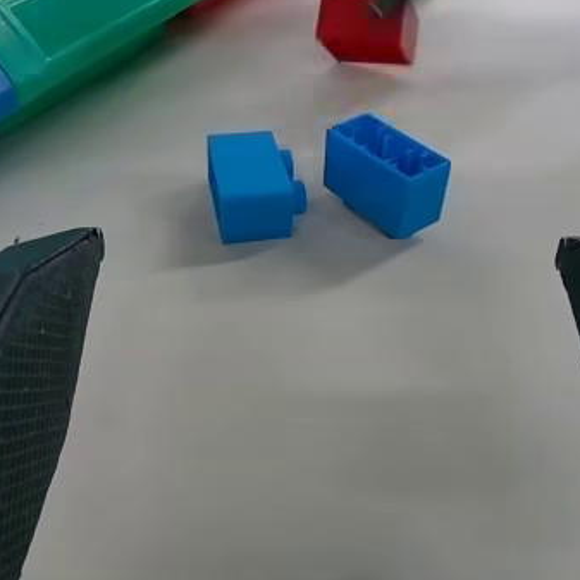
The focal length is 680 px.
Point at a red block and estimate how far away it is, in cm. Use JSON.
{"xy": [365, 24], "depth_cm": 25.9}
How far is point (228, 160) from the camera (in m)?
0.189
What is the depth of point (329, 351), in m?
0.155
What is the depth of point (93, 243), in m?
0.096
